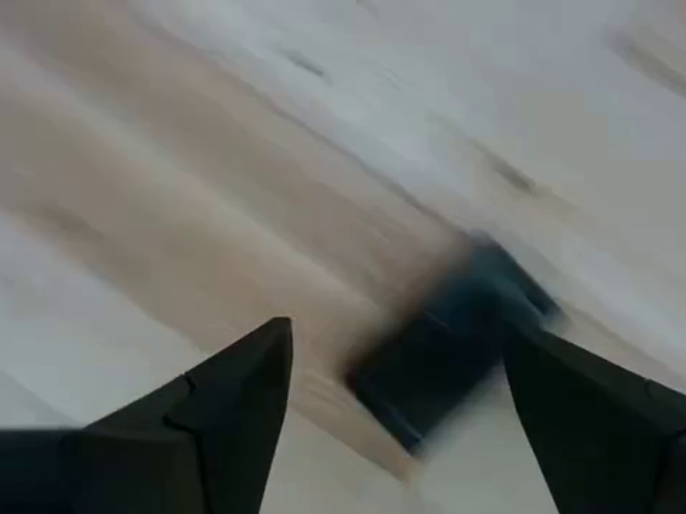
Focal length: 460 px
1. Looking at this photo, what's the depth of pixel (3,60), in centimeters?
15.2 centimeters
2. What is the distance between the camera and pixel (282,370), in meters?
0.095 meters
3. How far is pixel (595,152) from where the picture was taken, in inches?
5.8 inches
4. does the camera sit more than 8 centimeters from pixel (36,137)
Yes
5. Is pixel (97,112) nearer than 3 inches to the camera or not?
No
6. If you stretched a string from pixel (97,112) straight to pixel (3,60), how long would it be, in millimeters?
34 millimeters
